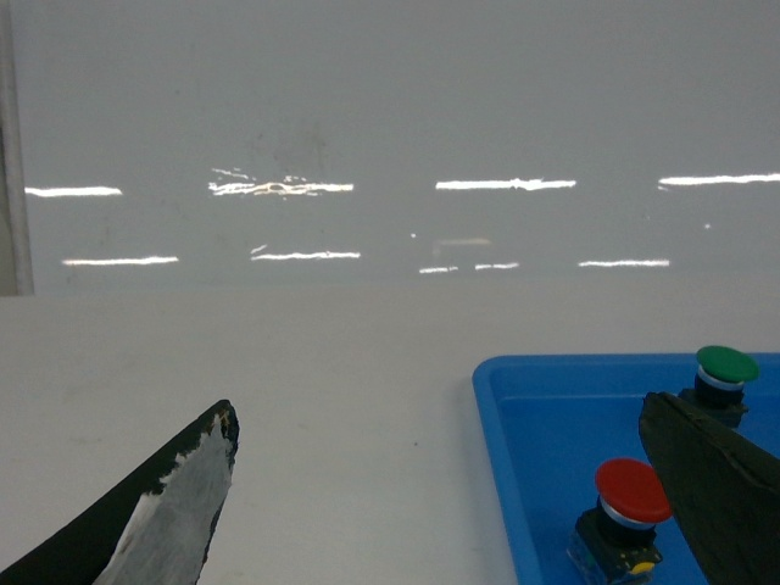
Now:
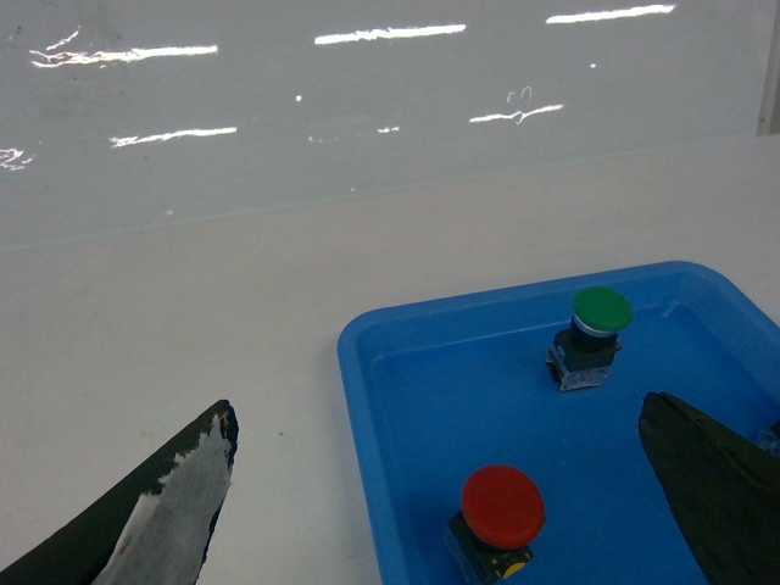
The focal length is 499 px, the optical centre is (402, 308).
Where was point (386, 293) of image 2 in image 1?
[513, 352]
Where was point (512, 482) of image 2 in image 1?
[644, 474]
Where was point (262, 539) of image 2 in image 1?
[397, 522]
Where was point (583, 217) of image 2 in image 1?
[704, 314]
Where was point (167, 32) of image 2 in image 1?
[360, 140]
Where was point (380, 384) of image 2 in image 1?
[507, 419]
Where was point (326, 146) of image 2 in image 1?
[466, 235]
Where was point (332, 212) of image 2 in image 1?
[465, 289]
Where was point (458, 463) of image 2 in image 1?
[581, 492]
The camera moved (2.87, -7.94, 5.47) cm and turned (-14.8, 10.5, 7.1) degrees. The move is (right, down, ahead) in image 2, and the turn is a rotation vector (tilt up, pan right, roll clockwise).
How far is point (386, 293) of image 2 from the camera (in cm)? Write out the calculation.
Same point in image 1: (513, 352)
Lens distortion: small
Corrected for the turn = (513, 352) rotated by (14.8, -10.5, -7.1) degrees = (417, 214)
Parallax in y = 214 - 293 = -79 px
Pixels from centre = 214 - 308 = -94 px
Depth = (focal length * move down - pixels from centre * move ahead) / parallax = (499 * (-7.94) - (-94) * 5.47) / (-79) = (-3962.06 - (-514.18)) / (-79) = -3447.88 / (-79) = 43.6 cm
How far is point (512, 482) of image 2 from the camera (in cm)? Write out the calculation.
Same point in image 1: (644, 474)
Lens distortion: small
Corrected for the turn = (644, 474) rotated by (14.8, -10.5, -7.1) degrees = (540, 311)
Parallax in y = 311 - 482 = -171 px
Pixels from centre = 311 - 308 = 3 px
Depth = (focal length * move down - pixels from centre * move ahead) / parallax = (499 * (-7.94) - 3 * 5.47) / (-171) = (-3962.06 - 16.41) / (-171) = -3978.47 / (-171) = 23.3 cm
